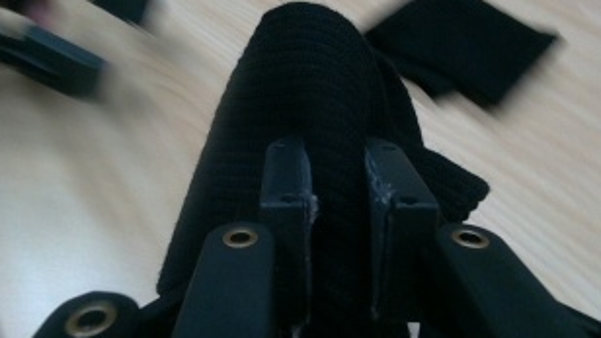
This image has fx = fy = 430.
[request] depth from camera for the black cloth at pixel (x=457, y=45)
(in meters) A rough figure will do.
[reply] 0.26 m
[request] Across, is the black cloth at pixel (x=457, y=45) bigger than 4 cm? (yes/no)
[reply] yes
